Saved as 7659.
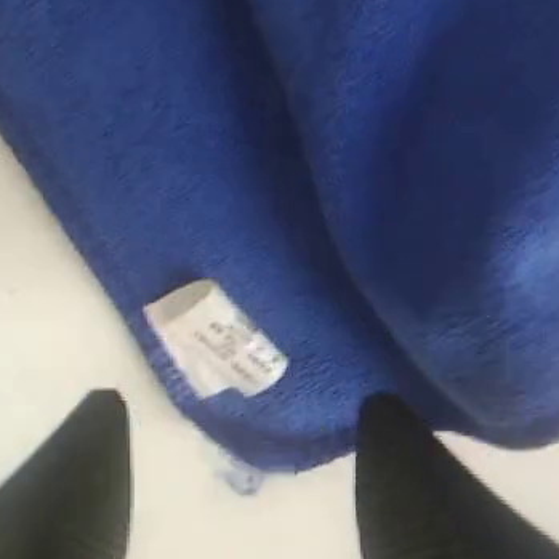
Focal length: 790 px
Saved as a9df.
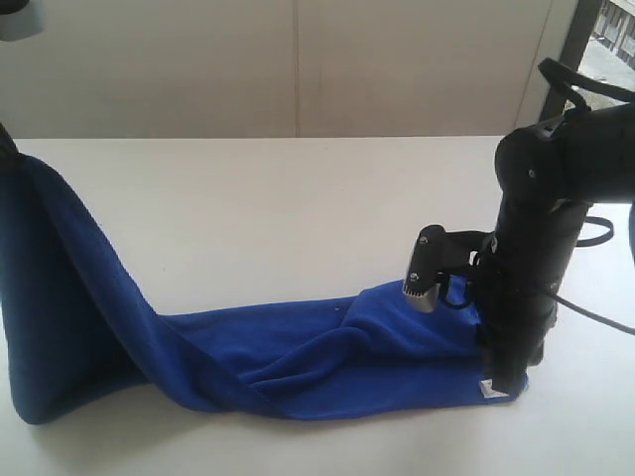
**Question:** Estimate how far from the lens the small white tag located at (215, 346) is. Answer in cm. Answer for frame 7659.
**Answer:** 16.4

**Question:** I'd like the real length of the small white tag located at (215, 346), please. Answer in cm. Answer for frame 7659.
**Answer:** 2.8

